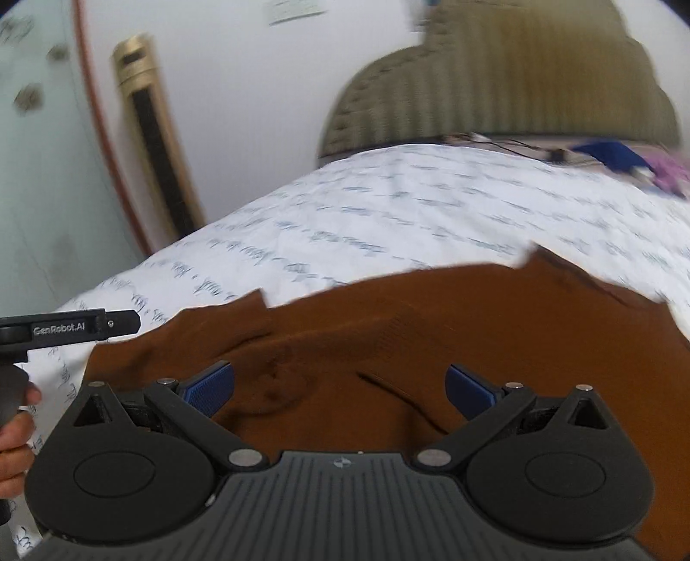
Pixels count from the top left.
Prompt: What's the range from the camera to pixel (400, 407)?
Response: 189 mm.

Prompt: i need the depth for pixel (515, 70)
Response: 820 mm.

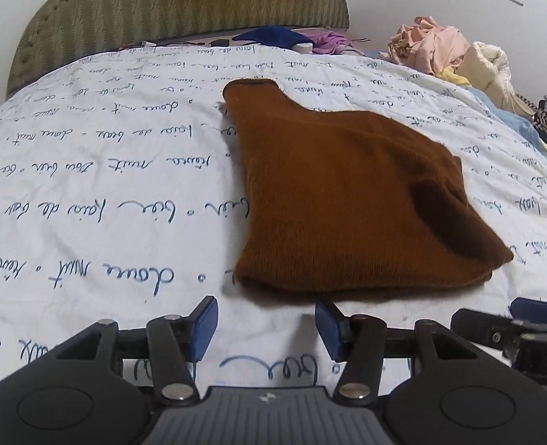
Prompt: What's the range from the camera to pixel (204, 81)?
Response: 455 mm.

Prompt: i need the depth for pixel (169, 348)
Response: 77 mm.

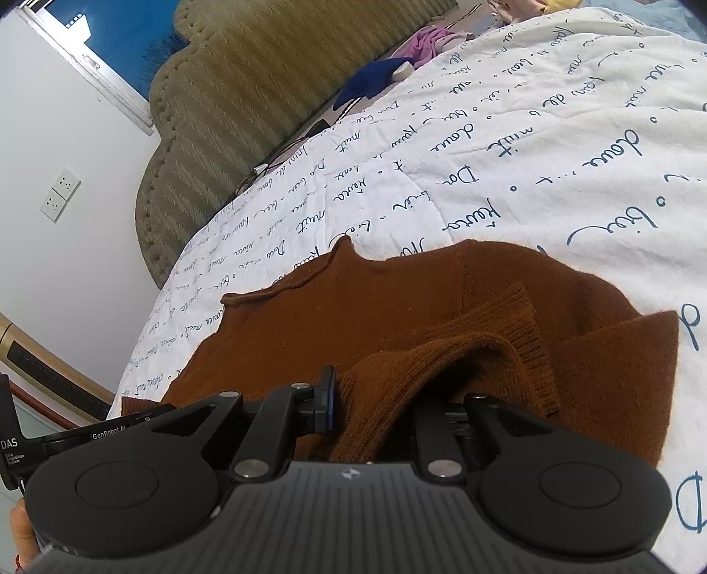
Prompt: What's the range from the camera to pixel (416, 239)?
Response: 235 mm.

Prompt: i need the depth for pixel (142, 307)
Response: 1017 mm.

